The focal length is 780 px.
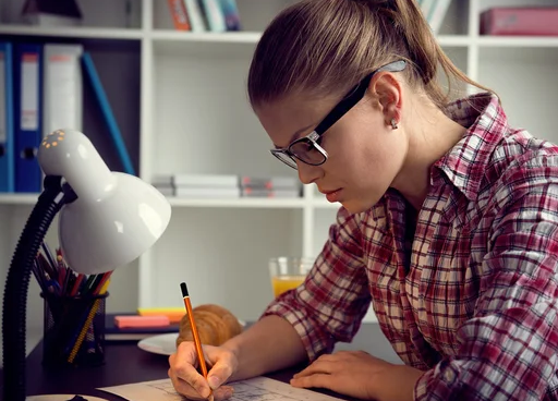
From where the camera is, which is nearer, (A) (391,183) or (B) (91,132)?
(A) (391,183)

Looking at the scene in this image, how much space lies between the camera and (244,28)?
8.56 feet

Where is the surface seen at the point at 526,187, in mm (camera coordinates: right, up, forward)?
(302, 15, 949)

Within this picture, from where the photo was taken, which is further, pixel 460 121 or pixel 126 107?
pixel 126 107

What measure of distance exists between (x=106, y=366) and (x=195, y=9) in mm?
1433

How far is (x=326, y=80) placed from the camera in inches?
41.6

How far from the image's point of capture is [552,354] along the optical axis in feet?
2.75

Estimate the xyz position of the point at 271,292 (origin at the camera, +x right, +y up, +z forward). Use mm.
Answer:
(-24, -316, 2680)

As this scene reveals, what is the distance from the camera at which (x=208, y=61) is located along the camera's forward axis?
8.64ft

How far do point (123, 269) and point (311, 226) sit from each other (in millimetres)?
713

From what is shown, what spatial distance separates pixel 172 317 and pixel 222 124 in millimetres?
1234

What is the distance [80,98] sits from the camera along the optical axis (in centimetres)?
237

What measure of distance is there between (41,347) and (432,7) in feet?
5.25

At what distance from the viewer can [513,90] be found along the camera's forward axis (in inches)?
105

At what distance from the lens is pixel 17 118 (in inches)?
90.7

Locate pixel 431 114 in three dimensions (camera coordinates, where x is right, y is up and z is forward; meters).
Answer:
(0.23, 0.13, 1.17)

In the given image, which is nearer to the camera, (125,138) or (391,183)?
(391,183)

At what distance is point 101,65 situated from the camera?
2.57 meters

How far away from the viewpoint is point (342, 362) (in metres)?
1.07

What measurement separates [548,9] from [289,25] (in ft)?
5.12

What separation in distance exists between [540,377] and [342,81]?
0.47 m
